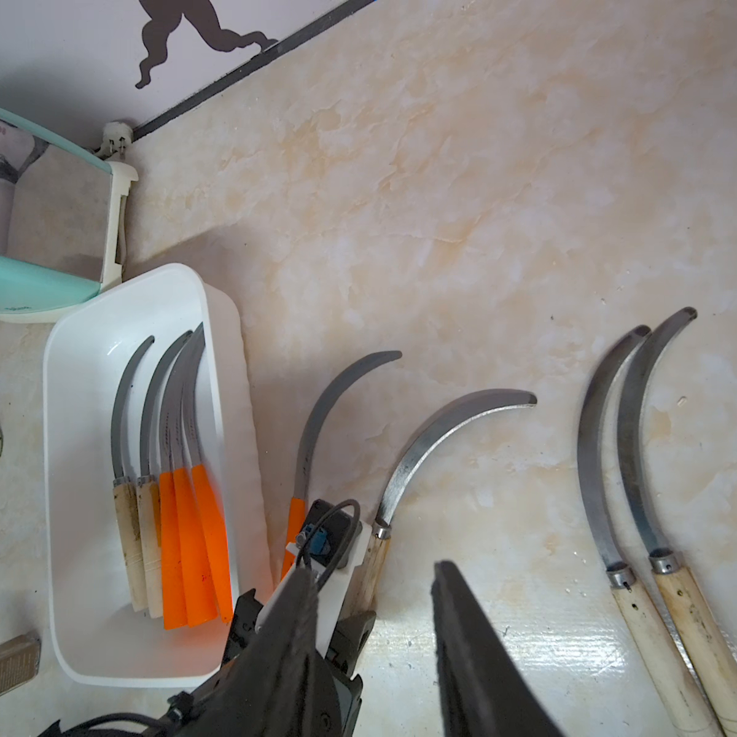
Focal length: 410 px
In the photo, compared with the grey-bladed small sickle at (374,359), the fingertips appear lower.
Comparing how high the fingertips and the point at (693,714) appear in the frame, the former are higher.
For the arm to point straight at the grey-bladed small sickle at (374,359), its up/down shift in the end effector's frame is 0.09 metres down.
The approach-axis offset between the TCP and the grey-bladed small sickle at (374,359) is 0.29 metres.
